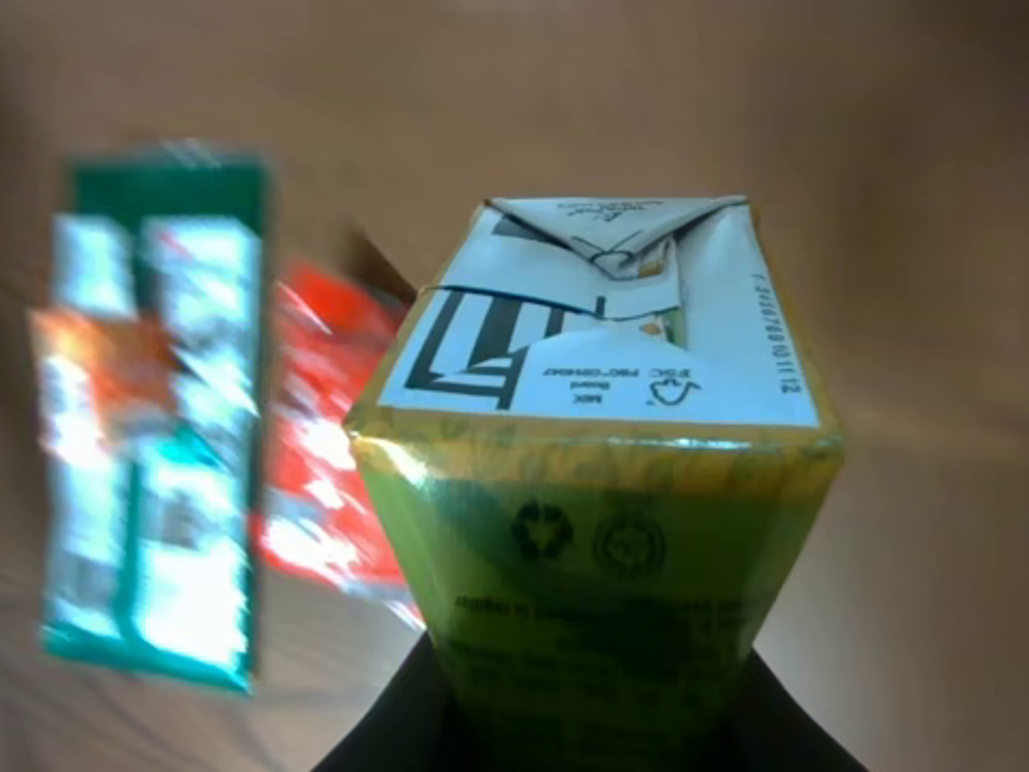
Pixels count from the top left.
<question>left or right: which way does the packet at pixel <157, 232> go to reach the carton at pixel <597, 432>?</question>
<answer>right</answer>
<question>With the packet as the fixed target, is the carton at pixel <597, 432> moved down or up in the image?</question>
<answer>up</answer>
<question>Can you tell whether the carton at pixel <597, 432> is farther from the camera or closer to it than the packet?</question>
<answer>closer</answer>
